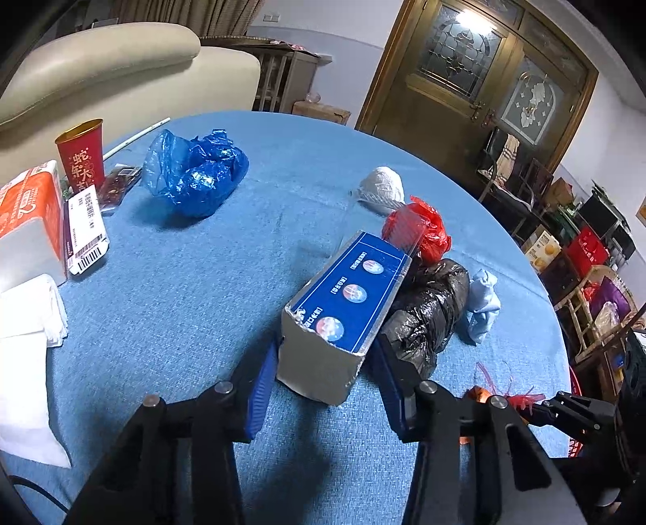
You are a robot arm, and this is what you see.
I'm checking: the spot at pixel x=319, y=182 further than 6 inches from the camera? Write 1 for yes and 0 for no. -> 1
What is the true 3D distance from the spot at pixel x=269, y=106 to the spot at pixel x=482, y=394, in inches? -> 82.6 inches
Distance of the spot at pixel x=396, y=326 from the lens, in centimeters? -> 13.6 centimeters
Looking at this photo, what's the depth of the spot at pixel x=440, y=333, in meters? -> 0.149 meters
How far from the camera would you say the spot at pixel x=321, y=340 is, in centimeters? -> 9.5 centimeters
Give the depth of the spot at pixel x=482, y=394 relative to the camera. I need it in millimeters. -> 146 millimeters
